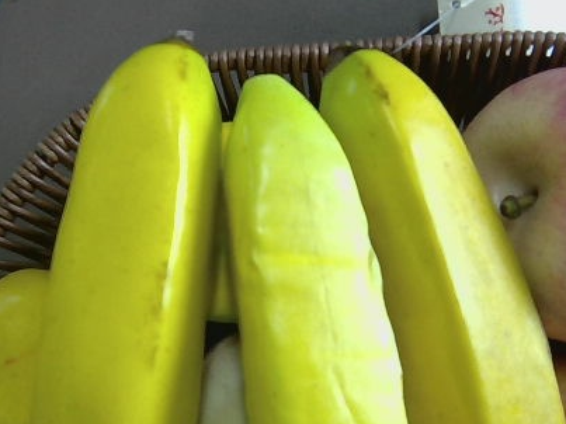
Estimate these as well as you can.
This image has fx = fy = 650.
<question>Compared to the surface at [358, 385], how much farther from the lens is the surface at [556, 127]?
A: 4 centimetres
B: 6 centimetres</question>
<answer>A</answer>
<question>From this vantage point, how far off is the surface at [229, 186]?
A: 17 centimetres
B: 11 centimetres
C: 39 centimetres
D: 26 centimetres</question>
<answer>A</answer>
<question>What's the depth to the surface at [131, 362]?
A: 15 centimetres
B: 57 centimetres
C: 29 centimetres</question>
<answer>A</answer>
